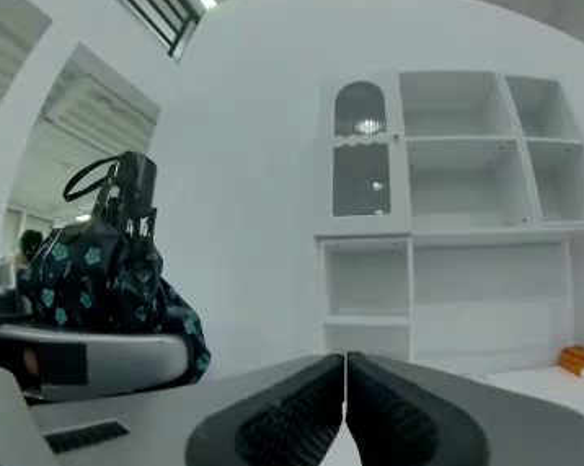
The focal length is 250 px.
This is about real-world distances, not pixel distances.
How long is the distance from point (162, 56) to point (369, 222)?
252.4cm

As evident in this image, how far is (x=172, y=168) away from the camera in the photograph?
166.3cm

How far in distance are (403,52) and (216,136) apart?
127.1cm

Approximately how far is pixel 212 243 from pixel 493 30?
2.174m

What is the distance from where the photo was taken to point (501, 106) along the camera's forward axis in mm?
685

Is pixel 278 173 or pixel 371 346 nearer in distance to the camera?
pixel 371 346

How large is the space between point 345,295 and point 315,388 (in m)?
0.937

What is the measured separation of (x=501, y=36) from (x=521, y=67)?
0.305m

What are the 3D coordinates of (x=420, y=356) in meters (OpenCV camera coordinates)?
(0.482, 0.490, 0.817)

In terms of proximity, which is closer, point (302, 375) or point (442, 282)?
point (302, 375)

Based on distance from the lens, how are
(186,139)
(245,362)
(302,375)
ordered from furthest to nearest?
(186,139), (245,362), (302,375)

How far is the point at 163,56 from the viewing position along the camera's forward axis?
1.991 m

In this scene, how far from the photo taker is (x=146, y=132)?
6.627ft

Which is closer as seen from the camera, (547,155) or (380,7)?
(547,155)

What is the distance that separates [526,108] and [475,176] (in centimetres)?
46.6

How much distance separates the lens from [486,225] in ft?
2.681

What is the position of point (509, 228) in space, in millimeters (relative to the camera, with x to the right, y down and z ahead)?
(661, -12, 575)

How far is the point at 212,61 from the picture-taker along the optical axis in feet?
6.104

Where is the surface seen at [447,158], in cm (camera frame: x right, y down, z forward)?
(61.2, -30.3, 83.5)

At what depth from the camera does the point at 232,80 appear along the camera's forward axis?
5.435ft

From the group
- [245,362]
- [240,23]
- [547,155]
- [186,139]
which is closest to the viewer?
[547,155]

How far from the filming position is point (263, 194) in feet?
4.221

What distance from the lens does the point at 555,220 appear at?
67.8cm
